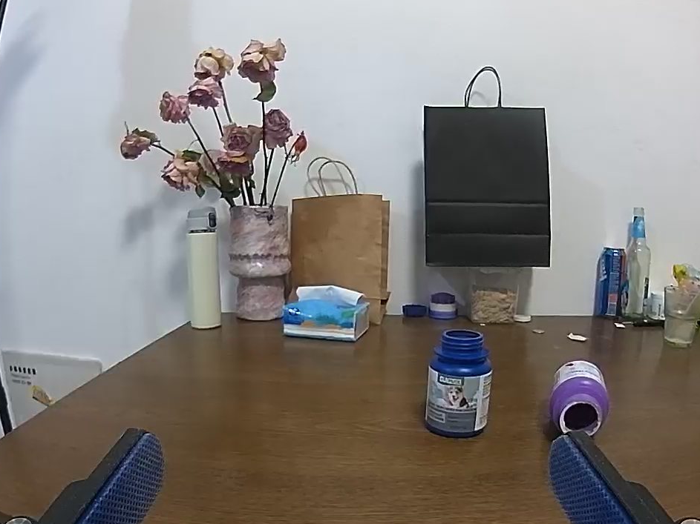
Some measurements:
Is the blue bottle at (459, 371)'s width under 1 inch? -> no
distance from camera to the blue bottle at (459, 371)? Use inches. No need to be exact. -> around 17 inches
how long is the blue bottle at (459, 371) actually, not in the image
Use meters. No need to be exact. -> around 0.11 meters
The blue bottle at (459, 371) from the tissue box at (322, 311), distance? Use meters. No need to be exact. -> around 0.41 meters
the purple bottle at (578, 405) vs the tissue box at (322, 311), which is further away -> the tissue box
